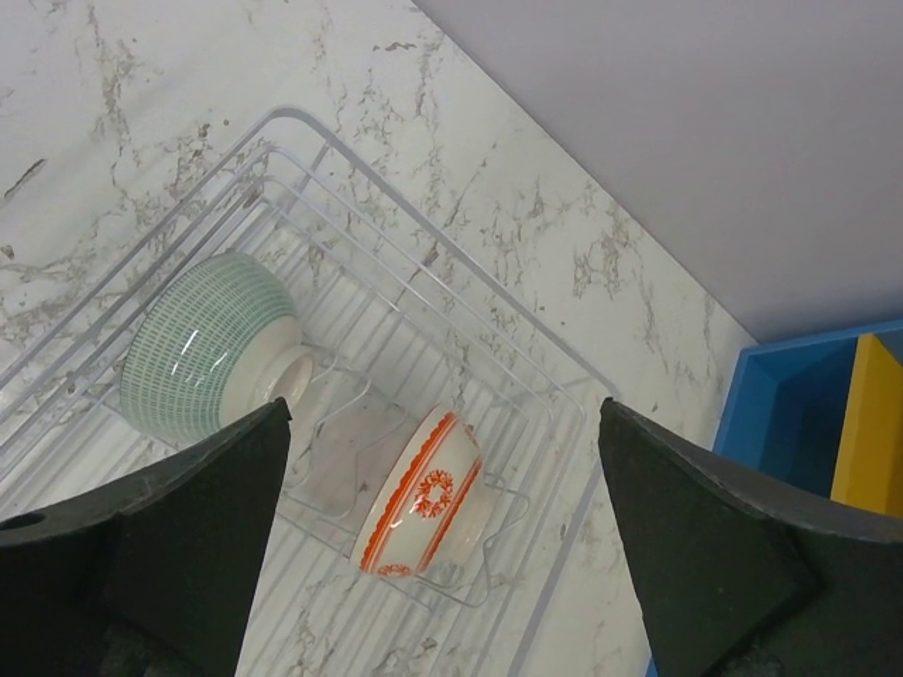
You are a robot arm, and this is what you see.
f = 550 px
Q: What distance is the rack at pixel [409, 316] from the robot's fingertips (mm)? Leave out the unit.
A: 311
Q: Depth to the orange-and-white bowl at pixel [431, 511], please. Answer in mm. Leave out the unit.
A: 298
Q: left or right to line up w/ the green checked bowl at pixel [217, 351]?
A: left
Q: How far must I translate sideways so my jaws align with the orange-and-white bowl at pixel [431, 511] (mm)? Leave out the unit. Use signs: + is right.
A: -7
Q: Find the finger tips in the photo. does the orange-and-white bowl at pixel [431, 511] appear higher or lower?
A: lower
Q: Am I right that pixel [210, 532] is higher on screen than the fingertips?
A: no
